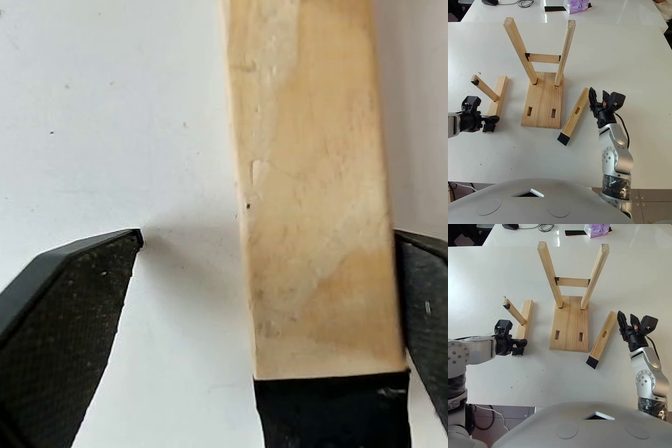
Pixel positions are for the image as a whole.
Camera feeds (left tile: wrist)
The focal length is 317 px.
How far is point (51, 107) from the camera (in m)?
0.102
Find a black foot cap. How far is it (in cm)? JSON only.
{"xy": [330, 410], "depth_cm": 8.0}
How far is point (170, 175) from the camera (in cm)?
10.3
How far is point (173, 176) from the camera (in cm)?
10.3
